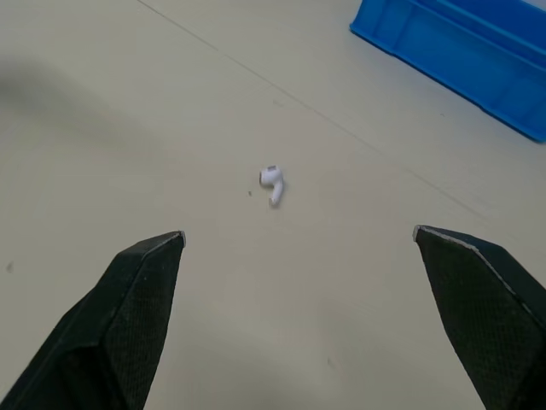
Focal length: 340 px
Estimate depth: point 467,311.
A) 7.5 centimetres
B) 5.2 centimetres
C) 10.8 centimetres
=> A
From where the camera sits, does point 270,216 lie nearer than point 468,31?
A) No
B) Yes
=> B
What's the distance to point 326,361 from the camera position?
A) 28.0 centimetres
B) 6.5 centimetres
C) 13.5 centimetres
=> C
